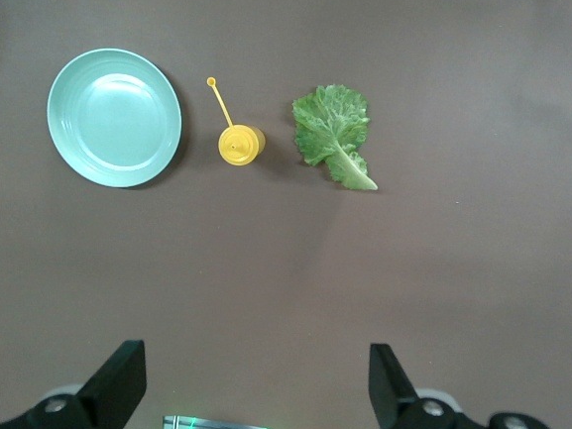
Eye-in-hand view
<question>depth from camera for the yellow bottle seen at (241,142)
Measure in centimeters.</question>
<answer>around 43.9 centimeters</answer>
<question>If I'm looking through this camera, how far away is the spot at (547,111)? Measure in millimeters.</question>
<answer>around 575 millimeters</answer>
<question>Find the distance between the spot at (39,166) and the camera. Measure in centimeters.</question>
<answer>around 60.0 centimeters</answer>
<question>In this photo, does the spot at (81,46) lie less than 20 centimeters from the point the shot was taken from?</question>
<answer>no</answer>
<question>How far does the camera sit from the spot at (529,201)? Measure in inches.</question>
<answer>around 23.7 inches</answer>
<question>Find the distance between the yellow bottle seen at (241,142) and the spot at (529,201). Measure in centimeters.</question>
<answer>around 47.1 centimeters</answer>
